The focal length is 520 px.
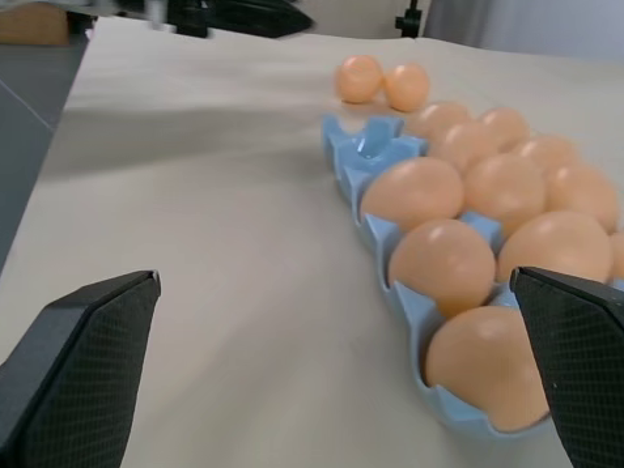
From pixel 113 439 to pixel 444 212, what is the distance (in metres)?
0.186

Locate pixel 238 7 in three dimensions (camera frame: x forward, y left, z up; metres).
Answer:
(0.338, 0.047, 0.147)

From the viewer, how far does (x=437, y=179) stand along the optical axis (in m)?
0.235

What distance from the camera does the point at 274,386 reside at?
18.8cm

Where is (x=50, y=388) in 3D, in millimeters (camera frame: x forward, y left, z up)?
(60, 31, -18)

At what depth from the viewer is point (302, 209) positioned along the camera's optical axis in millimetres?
296

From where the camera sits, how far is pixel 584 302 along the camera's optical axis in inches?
3.05

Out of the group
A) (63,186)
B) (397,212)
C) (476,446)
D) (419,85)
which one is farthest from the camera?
(419,85)

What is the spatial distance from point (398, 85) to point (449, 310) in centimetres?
30.4

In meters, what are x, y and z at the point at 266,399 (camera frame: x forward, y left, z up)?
(0.182, 0.016, -0.059)

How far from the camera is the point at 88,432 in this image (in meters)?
0.068

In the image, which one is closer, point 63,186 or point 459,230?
point 459,230

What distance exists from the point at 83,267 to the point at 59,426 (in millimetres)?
186

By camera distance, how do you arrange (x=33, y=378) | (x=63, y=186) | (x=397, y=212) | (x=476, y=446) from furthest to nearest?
(x=63, y=186) > (x=397, y=212) > (x=476, y=446) > (x=33, y=378)

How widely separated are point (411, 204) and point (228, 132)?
0.601ft

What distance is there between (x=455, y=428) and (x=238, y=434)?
0.234ft

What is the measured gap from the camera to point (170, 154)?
329mm

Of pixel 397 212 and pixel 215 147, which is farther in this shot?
pixel 215 147

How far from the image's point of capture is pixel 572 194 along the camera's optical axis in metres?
0.255

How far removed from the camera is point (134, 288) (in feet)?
0.290

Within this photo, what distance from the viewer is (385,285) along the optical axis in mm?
214

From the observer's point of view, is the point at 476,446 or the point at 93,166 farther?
the point at 93,166

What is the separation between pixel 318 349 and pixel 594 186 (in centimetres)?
16.3
